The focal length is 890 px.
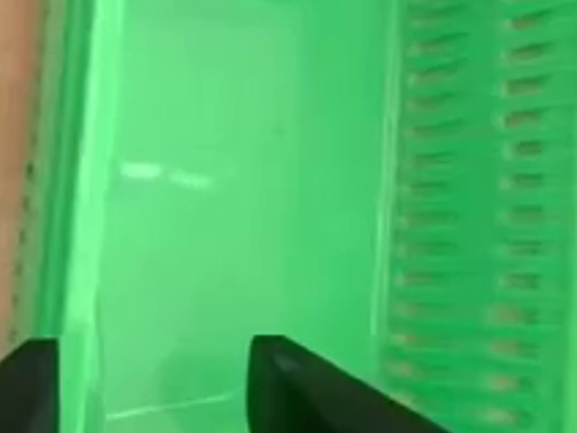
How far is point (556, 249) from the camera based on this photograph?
18.8cm

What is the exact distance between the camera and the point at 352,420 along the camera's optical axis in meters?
0.084

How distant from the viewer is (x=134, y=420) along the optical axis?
0.193m

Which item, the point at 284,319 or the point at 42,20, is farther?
the point at 284,319

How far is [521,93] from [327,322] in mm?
68

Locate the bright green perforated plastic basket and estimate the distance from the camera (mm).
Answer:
(336, 159), 224 mm

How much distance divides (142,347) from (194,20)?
0.077 metres

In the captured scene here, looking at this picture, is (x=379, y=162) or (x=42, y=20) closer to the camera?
(x=42, y=20)

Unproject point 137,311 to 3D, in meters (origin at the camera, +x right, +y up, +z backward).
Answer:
(-0.034, -0.022, -0.198)

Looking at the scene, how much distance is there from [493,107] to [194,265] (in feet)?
0.236

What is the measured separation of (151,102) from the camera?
0.668 ft

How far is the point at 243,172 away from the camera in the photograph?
215 millimetres

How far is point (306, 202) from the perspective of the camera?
22.2 centimetres

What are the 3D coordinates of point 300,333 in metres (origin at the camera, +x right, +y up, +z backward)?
(0.002, -0.028, -0.220)

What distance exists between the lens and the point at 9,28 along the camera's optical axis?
188 mm

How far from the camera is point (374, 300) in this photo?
0.226 m
